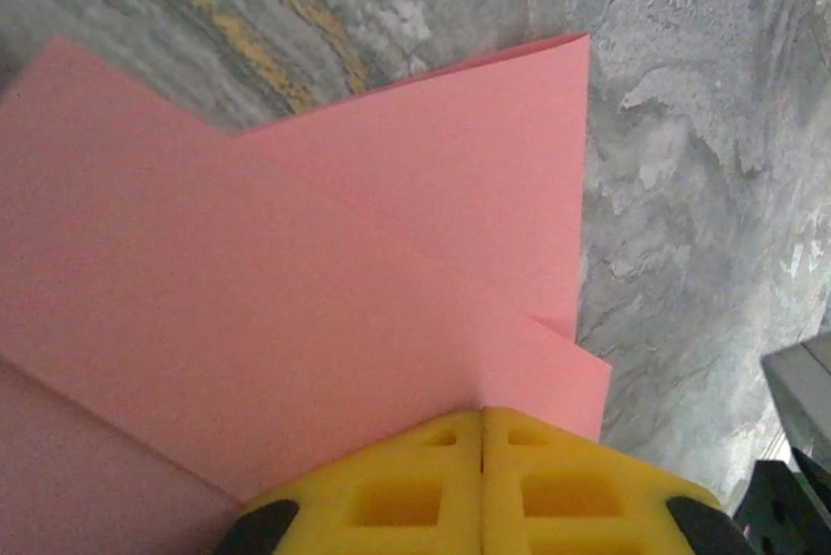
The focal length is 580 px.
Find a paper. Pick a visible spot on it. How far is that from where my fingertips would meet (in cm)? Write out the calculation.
Where the fingertips would meet: pixel (477, 440), depth: about 9.3 cm
Paper: pixel (212, 303), depth: about 5.4 cm
Forward = object depth - fingertip depth = 5.4 - 9.3 = -3.9 cm
Right of the fingertips: about -2.5 cm
Down from the fingertips: about -2.7 cm
Straight-line distance = sqrt(forward^2 + right^2 + down^2) = sqrt((-3.9)^2 + (-2.5)^2 + (-2.7)^2) = 5.4 cm
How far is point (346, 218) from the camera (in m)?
0.06
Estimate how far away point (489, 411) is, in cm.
8.6
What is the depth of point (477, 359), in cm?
8.8
